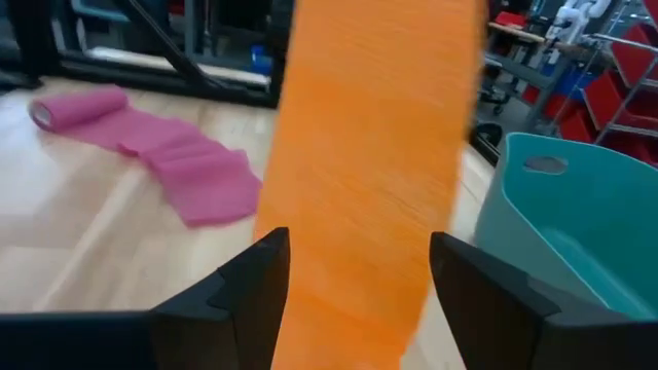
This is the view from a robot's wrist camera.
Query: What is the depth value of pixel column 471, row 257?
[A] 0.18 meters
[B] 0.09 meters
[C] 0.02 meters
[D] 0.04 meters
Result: [B] 0.09 meters
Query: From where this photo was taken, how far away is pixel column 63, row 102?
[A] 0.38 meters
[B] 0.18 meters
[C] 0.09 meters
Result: [A] 0.38 meters
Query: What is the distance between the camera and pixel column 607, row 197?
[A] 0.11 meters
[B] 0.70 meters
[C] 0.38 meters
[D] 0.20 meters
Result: [C] 0.38 meters
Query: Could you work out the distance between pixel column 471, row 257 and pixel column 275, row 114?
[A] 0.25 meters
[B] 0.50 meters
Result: [B] 0.50 meters
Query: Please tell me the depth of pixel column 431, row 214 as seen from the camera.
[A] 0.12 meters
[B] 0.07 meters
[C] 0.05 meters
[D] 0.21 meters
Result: [A] 0.12 meters
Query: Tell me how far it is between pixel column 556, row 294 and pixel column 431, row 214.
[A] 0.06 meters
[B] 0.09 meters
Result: [A] 0.06 meters
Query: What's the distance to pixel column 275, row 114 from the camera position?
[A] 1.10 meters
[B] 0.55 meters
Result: [B] 0.55 meters
